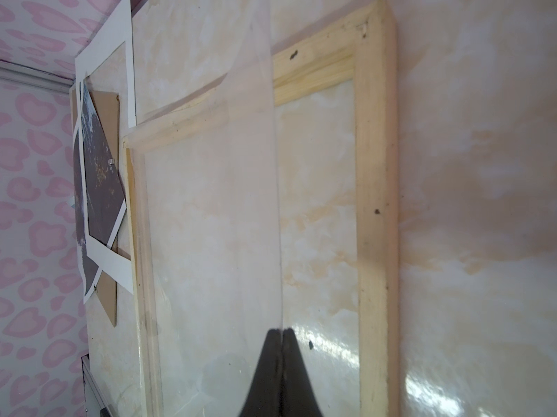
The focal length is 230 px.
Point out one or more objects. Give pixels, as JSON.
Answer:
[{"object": "clear pane", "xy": [207, 216]}]

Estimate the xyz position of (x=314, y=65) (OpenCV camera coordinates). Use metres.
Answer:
(0.020, -0.075, 0.131)

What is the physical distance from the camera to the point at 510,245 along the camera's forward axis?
0.316 feet

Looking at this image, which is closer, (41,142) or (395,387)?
(395,387)

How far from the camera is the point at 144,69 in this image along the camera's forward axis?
0.300 m

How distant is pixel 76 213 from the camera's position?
1.901 ft

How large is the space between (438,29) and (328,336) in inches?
6.61

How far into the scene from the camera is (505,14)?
9.2cm

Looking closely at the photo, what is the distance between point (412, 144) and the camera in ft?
0.381

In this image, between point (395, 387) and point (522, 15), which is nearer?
point (522, 15)

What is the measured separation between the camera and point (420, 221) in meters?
0.116

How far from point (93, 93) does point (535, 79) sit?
1.916 ft

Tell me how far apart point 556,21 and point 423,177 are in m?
0.064

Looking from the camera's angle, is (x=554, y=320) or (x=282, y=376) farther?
(x=554, y=320)

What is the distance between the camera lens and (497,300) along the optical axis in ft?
0.327

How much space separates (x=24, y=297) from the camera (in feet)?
1.979

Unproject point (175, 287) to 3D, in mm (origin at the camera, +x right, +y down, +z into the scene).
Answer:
(-126, 91, 287)

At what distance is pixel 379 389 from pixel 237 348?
135 millimetres
